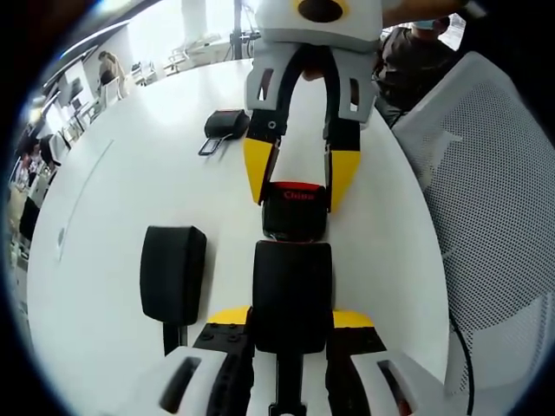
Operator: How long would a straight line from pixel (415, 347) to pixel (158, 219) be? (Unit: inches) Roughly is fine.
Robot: Just about 10 inches.
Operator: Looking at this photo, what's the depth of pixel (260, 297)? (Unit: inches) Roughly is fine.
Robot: Looks like 4 inches.
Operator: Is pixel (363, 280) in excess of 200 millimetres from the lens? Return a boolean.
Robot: false
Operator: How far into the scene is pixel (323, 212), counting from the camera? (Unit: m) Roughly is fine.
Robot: About 0.13 metres.
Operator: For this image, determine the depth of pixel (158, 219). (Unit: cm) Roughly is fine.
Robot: Pixel (158, 219) sits about 15 centimetres away.
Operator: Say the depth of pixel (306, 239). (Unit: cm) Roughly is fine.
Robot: Depth: 13 centimetres.
